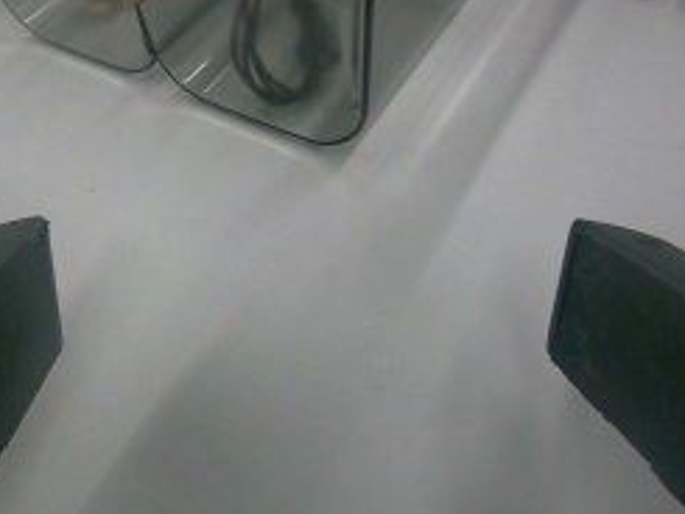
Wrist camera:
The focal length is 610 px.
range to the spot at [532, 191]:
5.5 in
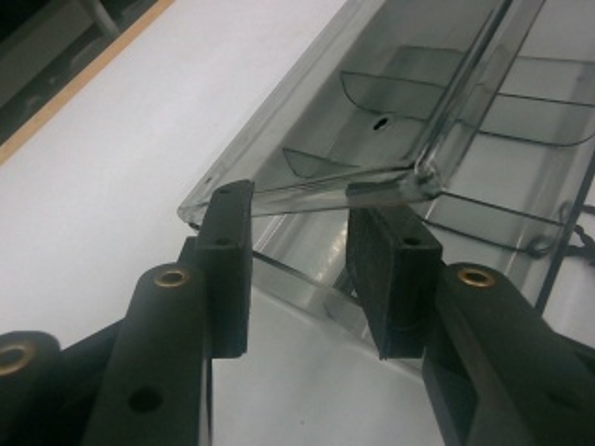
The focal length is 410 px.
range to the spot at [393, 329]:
3.4 in
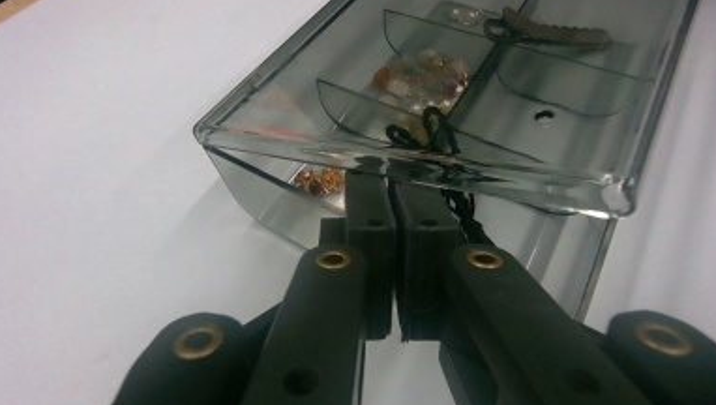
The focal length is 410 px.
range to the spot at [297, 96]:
6.7 in
